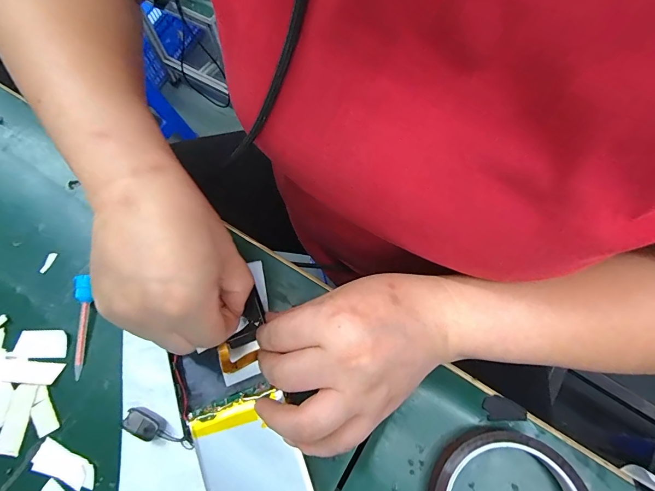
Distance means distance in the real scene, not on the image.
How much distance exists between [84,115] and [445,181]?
0.652 ft

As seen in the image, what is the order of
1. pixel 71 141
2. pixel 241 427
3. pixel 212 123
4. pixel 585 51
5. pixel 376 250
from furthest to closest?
pixel 212 123 → pixel 376 250 → pixel 241 427 → pixel 71 141 → pixel 585 51

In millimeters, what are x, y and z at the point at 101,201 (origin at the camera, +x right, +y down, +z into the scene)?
(-123, -24, 191)

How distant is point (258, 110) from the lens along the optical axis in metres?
0.211

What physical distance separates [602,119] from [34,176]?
43.2cm

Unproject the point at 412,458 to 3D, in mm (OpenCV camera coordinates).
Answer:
(55, 138, 226)

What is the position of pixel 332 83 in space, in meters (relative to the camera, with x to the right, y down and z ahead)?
(0.002, -0.081, 0.174)

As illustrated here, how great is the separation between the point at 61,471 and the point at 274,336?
0.576 feet

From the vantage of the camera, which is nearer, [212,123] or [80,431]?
[80,431]

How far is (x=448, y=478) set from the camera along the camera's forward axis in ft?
0.685

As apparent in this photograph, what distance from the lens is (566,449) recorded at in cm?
22.2

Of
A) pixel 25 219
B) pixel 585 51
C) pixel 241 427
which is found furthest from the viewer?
pixel 25 219

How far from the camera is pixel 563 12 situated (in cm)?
12.5

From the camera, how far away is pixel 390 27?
0.499 feet

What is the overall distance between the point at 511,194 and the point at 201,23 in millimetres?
1063

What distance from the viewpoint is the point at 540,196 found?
0.514 ft

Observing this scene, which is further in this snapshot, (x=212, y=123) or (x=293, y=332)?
(x=212, y=123)

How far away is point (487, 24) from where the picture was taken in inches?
5.46

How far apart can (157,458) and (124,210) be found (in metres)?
0.163

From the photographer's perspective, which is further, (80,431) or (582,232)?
(80,431)

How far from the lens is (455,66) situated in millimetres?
152

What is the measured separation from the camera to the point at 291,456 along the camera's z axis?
21.7 centimetres

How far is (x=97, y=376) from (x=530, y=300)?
30.3 cm
